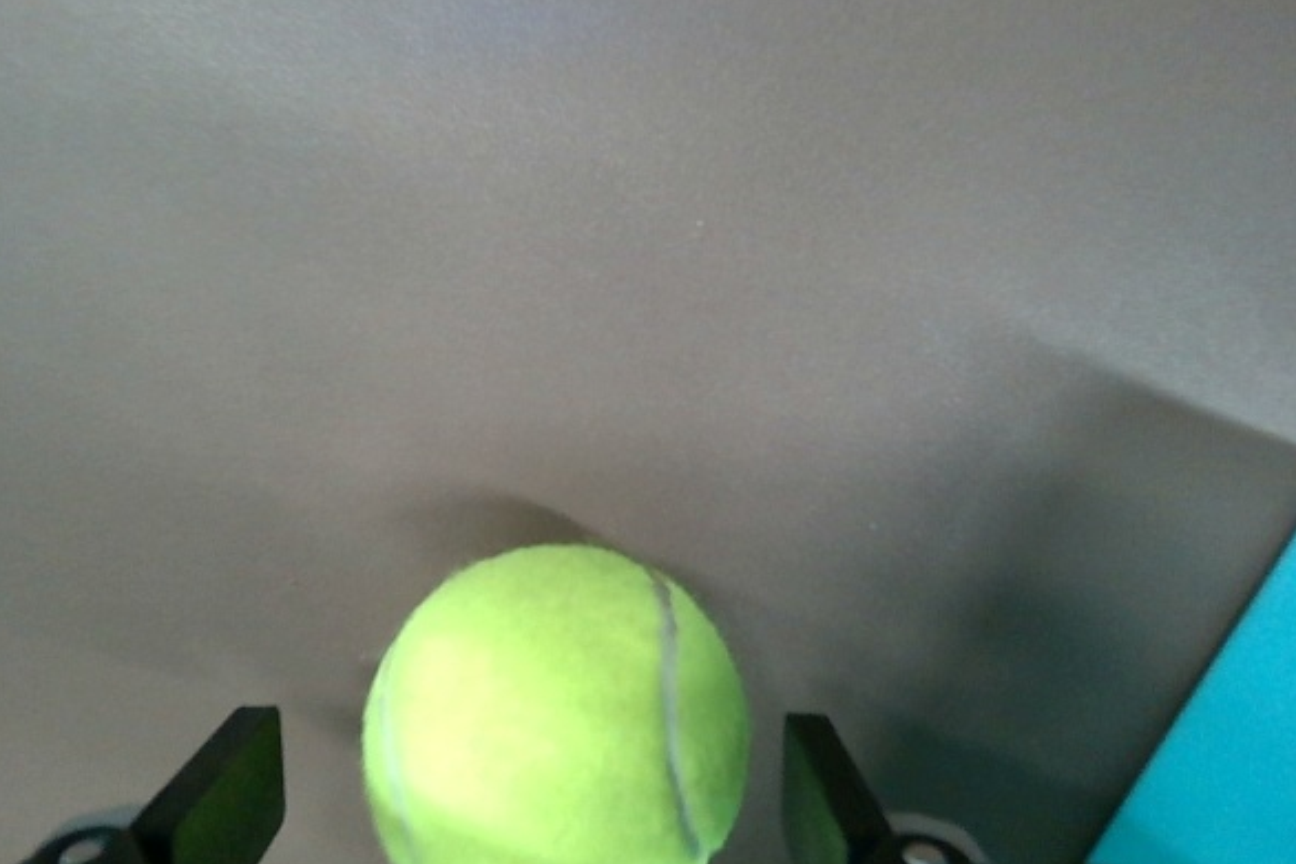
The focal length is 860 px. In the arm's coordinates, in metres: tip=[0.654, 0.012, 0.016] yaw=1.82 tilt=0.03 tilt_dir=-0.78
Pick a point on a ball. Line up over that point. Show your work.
Ball: at (556, 741)
Where the gripper would land: (539, 730)
Gap right in the image: about 0.005 m
Gap up in the image: about 0.016 m
Image right, in the arm's axes = (cos(yaw), sin(yaw)) = (cos(1.82), sin(1.82)) = (-0.247, 0.969)
Image up, in the arm's axes = (-sin(yaw), cos(yaw)) = (-0.969, -0.247)
Move = gap right * image right + gap up * image up = 0.005 * (-0.247, 0.969) + 0.016 * (-0.969, -0.247) = (-0.017, 0.001) m
Target = tip + move = (0.654, 0.012) + (-0.017, 0.001) = (0.637, 0.013) m
Distance to move = sqrt((-0.017)^2 + 0.001^2) = 0.017 m
Lined up before the move (within 0.02 m)? 0.017 < 0.02, so yes
